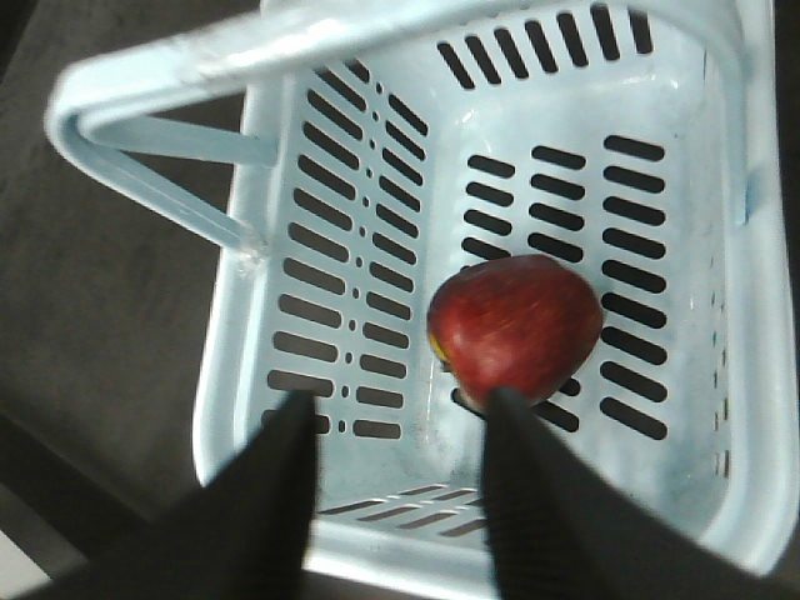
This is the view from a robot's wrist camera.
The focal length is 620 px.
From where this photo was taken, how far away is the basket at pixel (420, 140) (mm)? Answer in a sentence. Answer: The z-distance from the camera to the basket at pixel (420, 140) is 362 millimetres.
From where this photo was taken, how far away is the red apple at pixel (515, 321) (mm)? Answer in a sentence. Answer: The z-distance from the camera to the red apple at pixel (515, 321) is 276 millimetres.
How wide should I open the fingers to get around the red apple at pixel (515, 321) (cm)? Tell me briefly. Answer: The red apple at pixel (515, 321) measures 7.7 centimetres across.
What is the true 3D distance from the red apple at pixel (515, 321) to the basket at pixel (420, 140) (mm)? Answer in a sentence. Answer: The 3D distance between the red apple at pixel (515, 321) and the basket at pixel (420, 140) comes to 138 millimetres.
